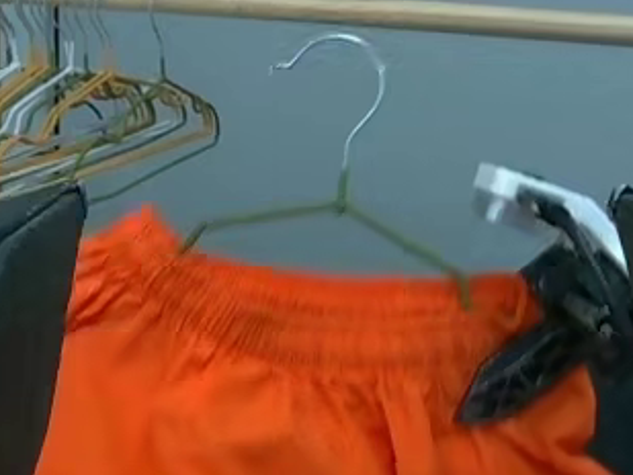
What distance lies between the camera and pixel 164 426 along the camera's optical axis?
1.145ft

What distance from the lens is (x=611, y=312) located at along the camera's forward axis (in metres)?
0.342

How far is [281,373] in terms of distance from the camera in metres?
0.376

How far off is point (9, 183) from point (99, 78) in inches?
5.32

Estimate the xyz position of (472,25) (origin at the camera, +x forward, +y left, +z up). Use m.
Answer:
(0.639, -0.124, 0.171)

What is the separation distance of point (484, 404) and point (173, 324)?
14.7 centimetres

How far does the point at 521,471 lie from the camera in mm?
376

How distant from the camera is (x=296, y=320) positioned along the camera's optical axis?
1.252 ft

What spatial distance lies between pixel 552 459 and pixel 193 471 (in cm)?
16.1

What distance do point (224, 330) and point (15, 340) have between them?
30.4 centimetres

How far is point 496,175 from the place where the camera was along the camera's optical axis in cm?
35.2

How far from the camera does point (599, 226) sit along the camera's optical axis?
1.129ft

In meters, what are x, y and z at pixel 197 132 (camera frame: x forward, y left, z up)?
(0.815, 0.123, 0.109)

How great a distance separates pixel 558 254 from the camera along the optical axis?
0.358 m

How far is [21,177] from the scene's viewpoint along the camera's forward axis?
681mm

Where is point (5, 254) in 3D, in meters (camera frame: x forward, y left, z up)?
(0.076, 0.030, -0.002)
